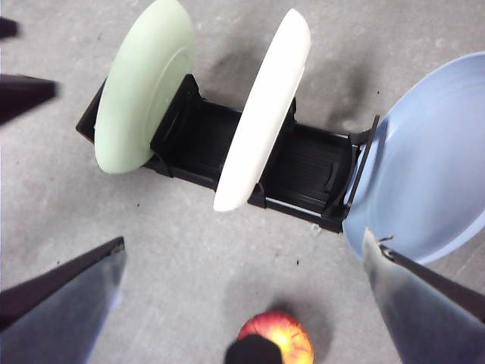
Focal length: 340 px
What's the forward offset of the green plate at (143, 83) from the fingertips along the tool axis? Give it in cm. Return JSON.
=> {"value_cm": 20.5}
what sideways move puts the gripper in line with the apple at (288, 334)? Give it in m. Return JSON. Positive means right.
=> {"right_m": 0.035}
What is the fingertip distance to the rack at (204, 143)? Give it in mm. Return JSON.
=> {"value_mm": 326}
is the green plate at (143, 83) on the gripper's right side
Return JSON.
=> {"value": false}
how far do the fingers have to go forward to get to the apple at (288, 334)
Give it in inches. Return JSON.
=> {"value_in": 4.5}
